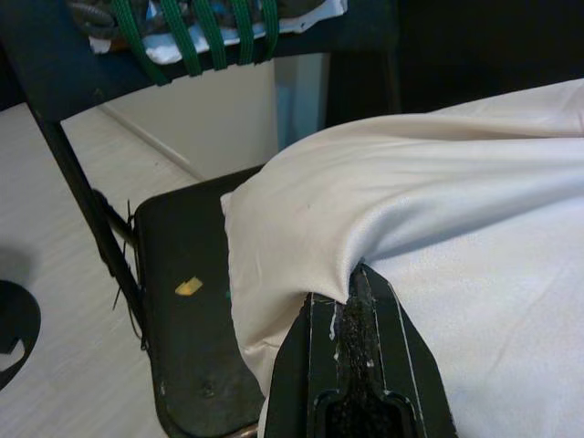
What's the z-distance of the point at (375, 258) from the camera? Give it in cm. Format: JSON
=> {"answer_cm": 10.6}
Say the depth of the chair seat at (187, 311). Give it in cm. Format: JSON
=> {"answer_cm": 44.9}
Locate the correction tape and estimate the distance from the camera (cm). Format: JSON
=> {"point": null, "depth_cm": null}
